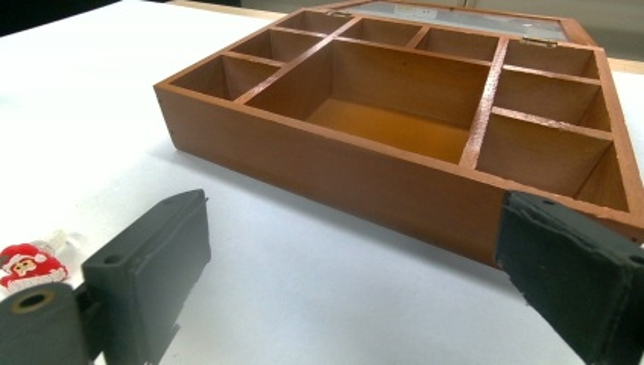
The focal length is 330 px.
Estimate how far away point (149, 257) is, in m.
0.064
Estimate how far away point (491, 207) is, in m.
0.145
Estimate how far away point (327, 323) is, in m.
0.148
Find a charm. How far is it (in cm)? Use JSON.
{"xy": [29, 266], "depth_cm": 15.2}
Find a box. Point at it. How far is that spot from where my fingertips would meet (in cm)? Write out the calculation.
Where the fingertips would meet: pixel (347, 201), depth ~ 11.2 cm
Box: pixel (365, 172), depth ~ 16.9 cm
Ahead = object depth - fingertip depth = 16.9 - 11.2 = 5.7 cm
Right of the fingertips ~ 1.3 cm
Down from the fingertips ~ -1.1 cm
Straight-line distance = sqrt(ahead**2 + right**2 + down**2) = sqrt(5.7**2 + 1.3**2 + (-1.1)**2) = 5.9 cm
